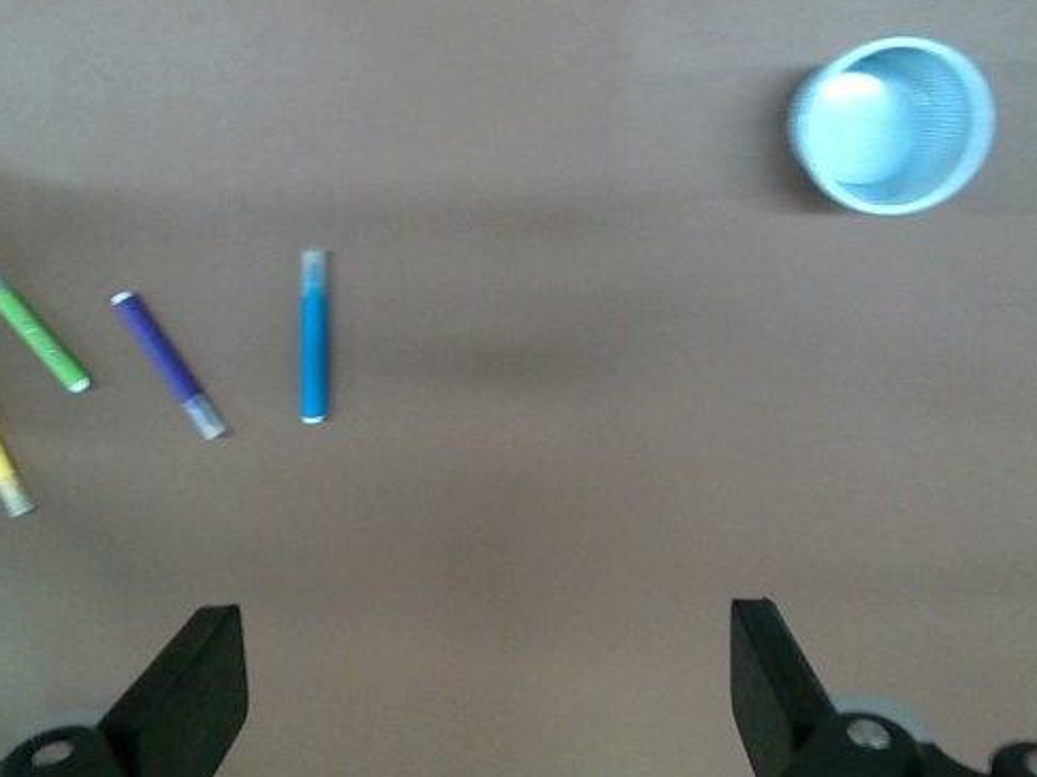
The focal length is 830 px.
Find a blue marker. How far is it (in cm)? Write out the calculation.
Location: (126, 302)
Endpoints: (121, 293), (218, 436)
Size in pixels = √((218 - 121)² + (436 - 293)²) = 173 px
Actual size ≈ 13.2 cm
Depth = focal length · actual size / size in pixels = 830 · 13.2 / 173 = 63.3 cm
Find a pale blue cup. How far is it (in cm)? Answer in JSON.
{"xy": [890, 124], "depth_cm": 50.0}
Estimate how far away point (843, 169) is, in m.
0.508
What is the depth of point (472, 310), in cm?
58.8
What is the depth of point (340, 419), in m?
0.629
